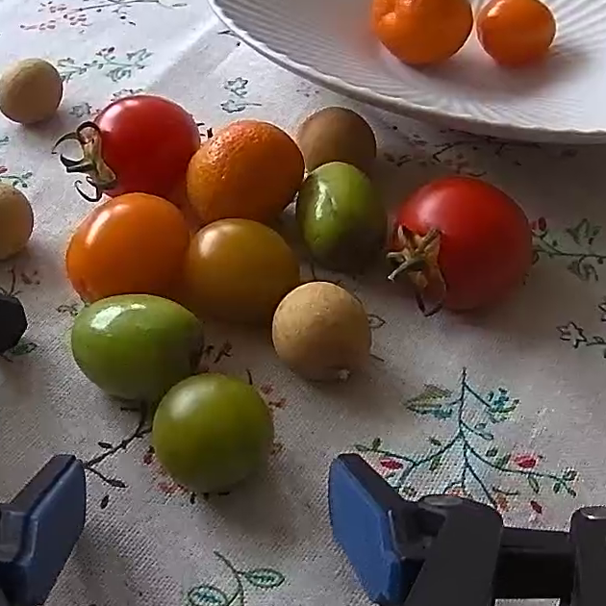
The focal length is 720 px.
**Question:** If the picture were flipped upside down, would the dark green tomato near (138, 341) be above the red tomato near (463, 246)?
**Answer:** yes

**Question:** Where, left or right, would the small orange tomato near (517, 29) be in a left-right mirrored copy of the picture?
**Answer:** left

**Question:** In a copy of this image mirrored left-to-right, is the dark green tomato near (138, 341) to the right or left of the small orange tomato near (517, 29)?
**Answer:** right

**Question:** If a box is put right beside the dark green tomato near (138, 341) on its right-hand side in the picture, is it horizontally closer to the red tomato near (463, 246) than the dark green tomato near (138, 341) is?
**Answer:** yes

**Question:** If the robot turned its wrist camera as little as possible so that the red tomato near (463, 246) ended up dead centre, would it turn right or left?
**Answer:** right

